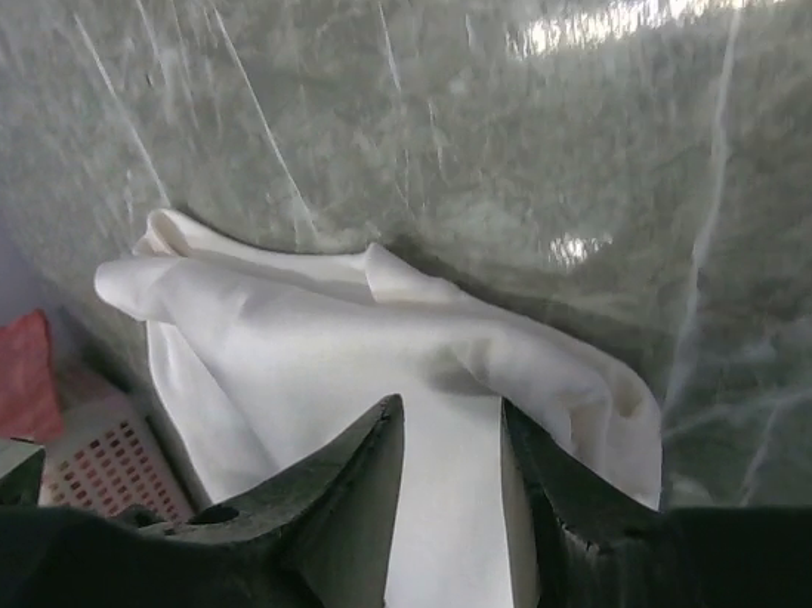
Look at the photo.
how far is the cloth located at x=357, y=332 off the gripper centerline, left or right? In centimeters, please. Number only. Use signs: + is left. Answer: 2.7
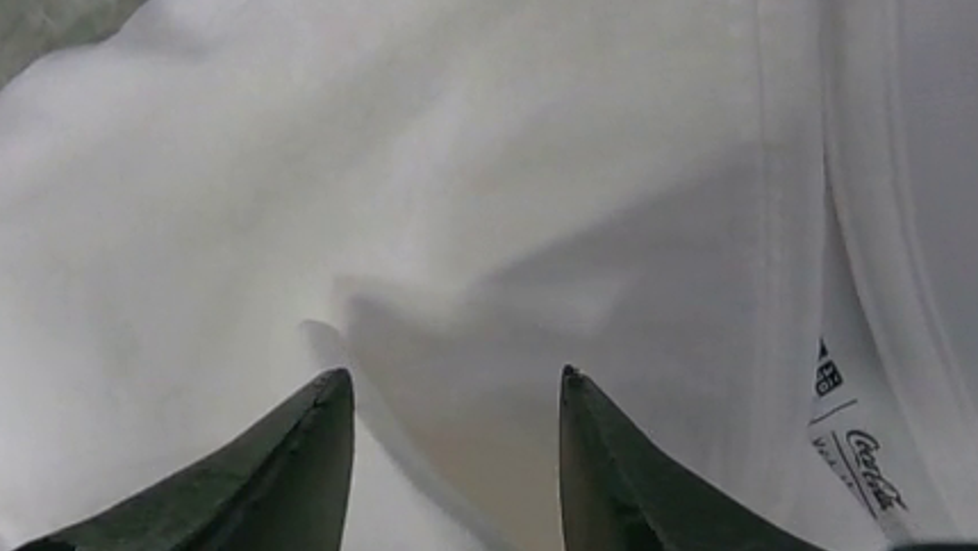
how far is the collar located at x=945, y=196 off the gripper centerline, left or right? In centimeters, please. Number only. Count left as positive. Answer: -7.4
